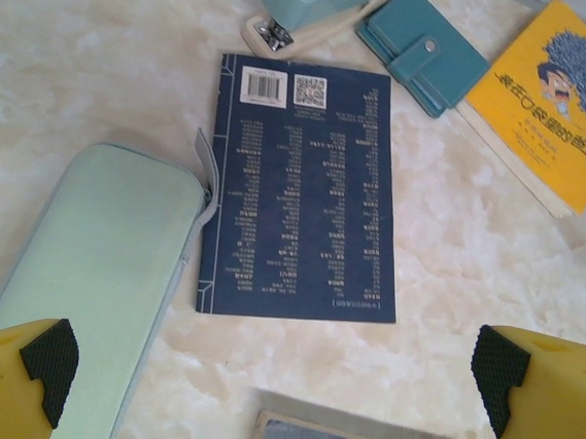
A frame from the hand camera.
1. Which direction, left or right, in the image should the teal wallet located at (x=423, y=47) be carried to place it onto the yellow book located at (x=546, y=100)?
right
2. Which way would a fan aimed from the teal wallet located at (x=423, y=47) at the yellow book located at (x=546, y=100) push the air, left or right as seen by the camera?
right
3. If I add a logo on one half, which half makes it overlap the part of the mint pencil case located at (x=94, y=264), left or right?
left
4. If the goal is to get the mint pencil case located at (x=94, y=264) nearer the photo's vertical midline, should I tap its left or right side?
left
